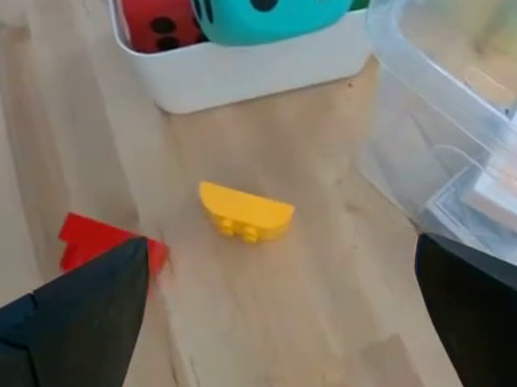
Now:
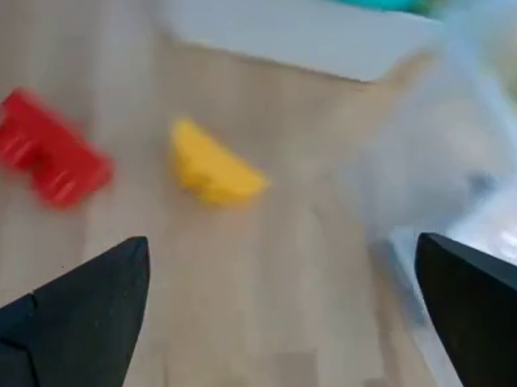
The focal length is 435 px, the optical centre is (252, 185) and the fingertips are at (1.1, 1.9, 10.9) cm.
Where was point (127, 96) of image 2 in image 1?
[155, 181]
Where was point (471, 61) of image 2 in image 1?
[413, 50]
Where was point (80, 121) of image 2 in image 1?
[126, 219]
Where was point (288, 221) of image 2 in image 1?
[328, 230]
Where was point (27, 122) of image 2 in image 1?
[84, 239]
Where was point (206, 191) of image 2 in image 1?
[246, 234]
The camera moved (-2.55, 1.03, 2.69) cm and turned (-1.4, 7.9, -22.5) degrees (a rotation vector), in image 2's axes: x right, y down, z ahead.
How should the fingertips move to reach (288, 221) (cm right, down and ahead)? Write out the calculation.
Match in image 1: (328, 230)
Lens distortion: small
Without the rotation = (328, 230) rotated by (1.4, -7.9, 22.5) degrees = (248, 233)
Parallax in x = 248 - 288 = -40 px
Pixels from centre = 248 - 252 = -4 px
Depth = (focal length * move right - pixels from centre * move ahead) / parallax = (435 * (-2.55) - (-4) * 2.69) / (-40) = (-1109.25 - (-10.76)) / (-40) = -1098.49 / (-40) = 27.5 cm
Right of the camera = (x - centre x) * depth / focal length = (288 - 252) * 27.5 / 435 = 2.3 cm
Down from the camera = (y - centre y) * depth / focal length = (221 - 185) * 27.5 / 435 = 2.3 cm
From the fingertips = (right, down, depth) - fingertips = (2.3, 2.3, 27.5) - (1.1, 1.9, 10.9) = (1.2, 0.4, 16.6) cm
Between the fingers? no
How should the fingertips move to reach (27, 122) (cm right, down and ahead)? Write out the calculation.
Match in image 1: (84, 239)
Lens distortion: small
Without the rotation = (84, 239) rotated by (1.4, -7.9, 22.5) degrees = (6, 147)
Parallax in y = 147 - 122 = 25 px
Pixels from centre = 147 - 185 = -38 px
Depth = (focal length * move down - pixels from centre * move ahead) / parallax = (435 * 1.03 - (-38) * 2.69) / 25 = (448.05 - (-102.22)) / 25 = 550.27 / 25 = 22.0 cm
Right of the camera = (x - centre x) * depth / focal length = (27 - 252) * 22.0 / 435 = -11.4 cm
Down from the camera = (y - centre y) * depth / focal length = (122 - 185) * 22.0 / 435 = -3.2 cm
From the fingertips = (right, down, depth) - fingertips = (-11.4, -3.2, 22.0) - (1.1, 1.9, 10.9) = (-12.5, -5.1, 11.1) cm
Between the fingers? no
